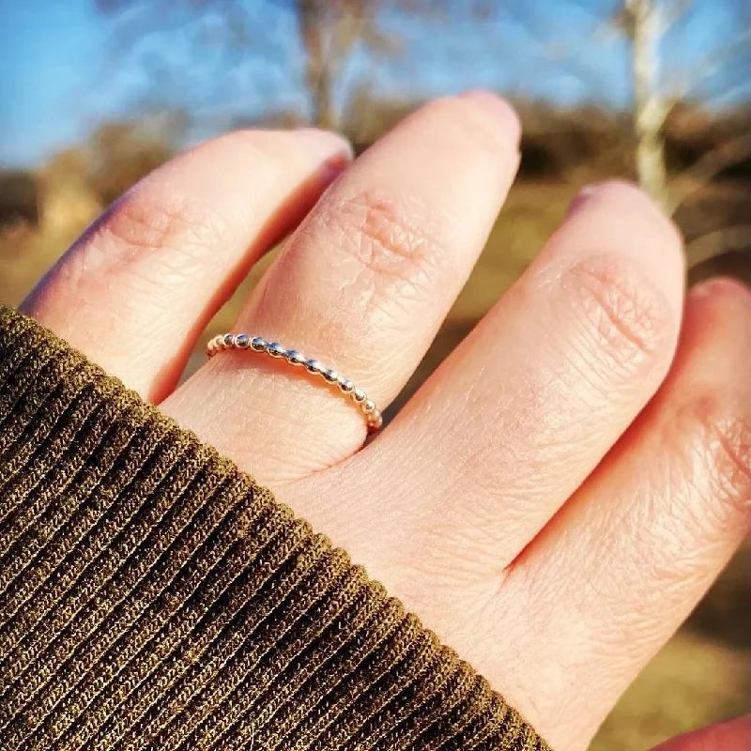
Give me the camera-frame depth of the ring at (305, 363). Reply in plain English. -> Around 115 millimetres.
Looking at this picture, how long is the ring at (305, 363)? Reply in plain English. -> 19 millimetres end to end.
